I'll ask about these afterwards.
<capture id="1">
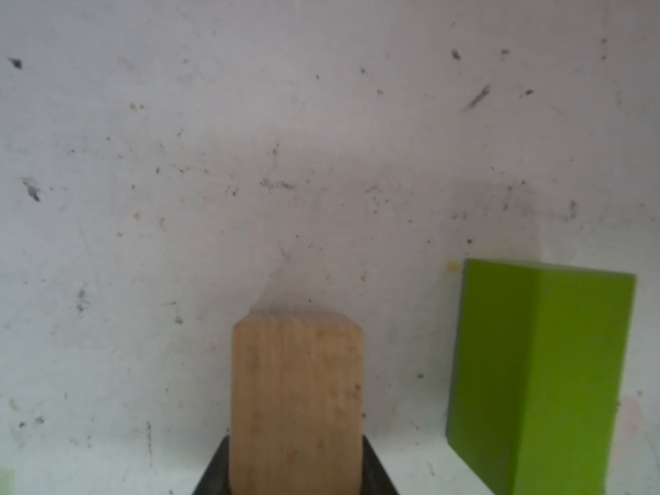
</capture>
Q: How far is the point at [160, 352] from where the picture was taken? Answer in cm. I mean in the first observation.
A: 9.3 centimetres
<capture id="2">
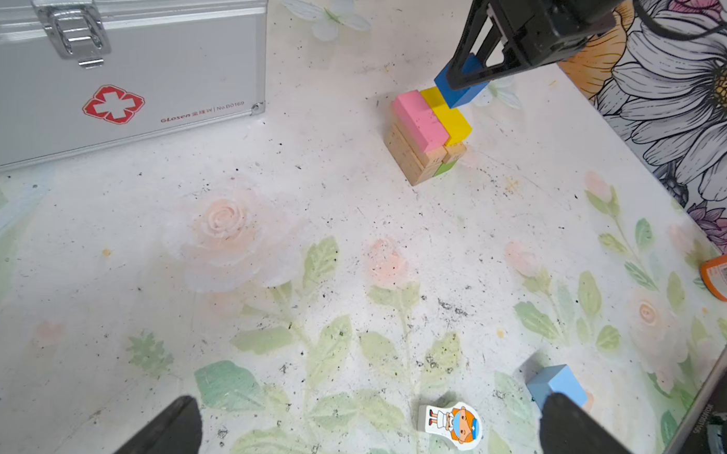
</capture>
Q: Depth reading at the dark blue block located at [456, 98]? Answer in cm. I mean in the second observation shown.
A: 31.3 centimetres
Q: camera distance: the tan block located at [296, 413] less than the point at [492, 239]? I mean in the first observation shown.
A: yep
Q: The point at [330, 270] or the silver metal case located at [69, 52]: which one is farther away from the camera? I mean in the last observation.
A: the point at [330, 270]
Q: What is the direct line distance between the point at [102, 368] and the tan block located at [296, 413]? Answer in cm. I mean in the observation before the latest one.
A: 6.2 centimetres
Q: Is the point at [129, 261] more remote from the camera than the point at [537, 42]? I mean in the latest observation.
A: yep
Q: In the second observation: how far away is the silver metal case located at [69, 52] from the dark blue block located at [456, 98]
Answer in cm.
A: 28.4 centimetres
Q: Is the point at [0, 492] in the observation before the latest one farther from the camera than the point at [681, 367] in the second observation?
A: nope
